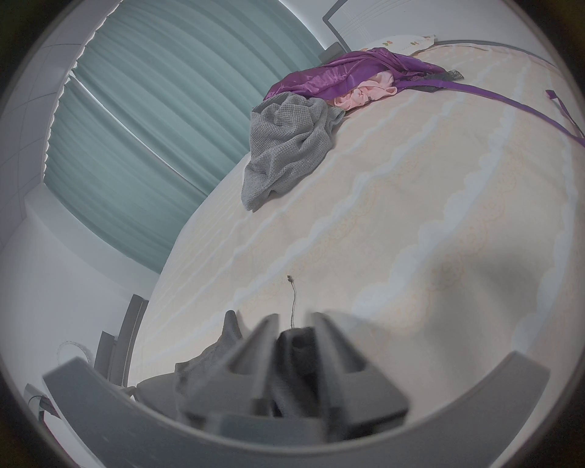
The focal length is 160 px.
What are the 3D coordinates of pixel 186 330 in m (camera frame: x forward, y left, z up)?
(0.207, 0.175, -0.158)

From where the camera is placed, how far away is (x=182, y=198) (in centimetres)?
139.2

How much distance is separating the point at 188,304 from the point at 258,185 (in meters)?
0.256

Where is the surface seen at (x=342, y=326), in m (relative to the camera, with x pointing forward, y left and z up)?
(0.084, -0.030, -0.055)

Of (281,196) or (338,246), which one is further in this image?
(281,196)

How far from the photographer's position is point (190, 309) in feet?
0.765

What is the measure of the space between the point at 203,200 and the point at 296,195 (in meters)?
1.575

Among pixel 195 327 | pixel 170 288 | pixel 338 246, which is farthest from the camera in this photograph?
pixel 170 288

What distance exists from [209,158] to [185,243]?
95.0cm

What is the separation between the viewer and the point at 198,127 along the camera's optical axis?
3.421ft

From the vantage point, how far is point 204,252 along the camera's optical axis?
34.7 centimetres

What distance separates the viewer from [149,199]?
1.299 metres

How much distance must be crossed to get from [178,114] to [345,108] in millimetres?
1440

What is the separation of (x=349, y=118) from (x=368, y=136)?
4.58 inches

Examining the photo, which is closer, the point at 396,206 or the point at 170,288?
the point at 396,206

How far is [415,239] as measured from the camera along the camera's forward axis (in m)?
0.081

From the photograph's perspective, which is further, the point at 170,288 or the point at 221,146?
the point at 221,146

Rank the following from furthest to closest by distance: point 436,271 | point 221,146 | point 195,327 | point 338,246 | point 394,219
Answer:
point 221,146 > point 195,327 > point 338,246 > point 394,219 > point 436,271

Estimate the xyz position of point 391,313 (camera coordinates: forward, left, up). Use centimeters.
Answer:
(7.0, -5.3, -4.2)

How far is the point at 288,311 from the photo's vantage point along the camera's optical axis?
0.372 ft

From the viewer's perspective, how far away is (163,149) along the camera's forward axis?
1.056 metres

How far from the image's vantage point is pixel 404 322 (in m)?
0.064

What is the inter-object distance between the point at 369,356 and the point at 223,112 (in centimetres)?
154.3
